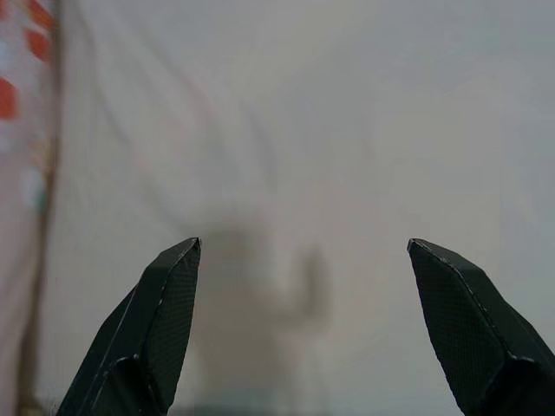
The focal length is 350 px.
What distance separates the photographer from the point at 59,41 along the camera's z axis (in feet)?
1.220

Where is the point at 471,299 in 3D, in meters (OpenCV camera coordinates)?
(0.043, 0.021, 0.078)

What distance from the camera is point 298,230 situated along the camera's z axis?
0.945ft

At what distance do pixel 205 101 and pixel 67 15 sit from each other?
21.4 cm

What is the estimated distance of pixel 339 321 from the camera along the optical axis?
270 mm

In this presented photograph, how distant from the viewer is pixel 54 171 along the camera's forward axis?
325 millimetres

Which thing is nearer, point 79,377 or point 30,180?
point 79,377

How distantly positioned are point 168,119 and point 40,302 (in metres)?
0.194

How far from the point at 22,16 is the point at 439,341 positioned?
44.6cm

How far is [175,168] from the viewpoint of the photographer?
0.309 meters

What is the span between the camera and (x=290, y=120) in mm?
304

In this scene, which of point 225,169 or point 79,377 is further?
point 225,169

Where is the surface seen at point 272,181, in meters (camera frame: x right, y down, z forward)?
(-0.004, -0.019, 0.295)

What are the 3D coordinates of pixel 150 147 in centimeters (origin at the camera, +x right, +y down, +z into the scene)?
(-11.5, -5.1, 31.6)

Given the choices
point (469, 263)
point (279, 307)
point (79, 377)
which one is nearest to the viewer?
point (79, 377)

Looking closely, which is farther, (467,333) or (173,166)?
(173,166)

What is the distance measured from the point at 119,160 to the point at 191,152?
68 millimetres

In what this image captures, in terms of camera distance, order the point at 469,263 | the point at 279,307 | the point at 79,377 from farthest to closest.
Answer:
1. the point at 279,307
2. the point at 469,263
3. the point at 79,377

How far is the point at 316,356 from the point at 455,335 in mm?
206

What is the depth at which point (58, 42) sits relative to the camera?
0.372m

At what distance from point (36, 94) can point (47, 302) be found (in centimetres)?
19.6

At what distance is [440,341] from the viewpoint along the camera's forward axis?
9.1cm

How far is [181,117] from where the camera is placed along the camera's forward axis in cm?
31.7
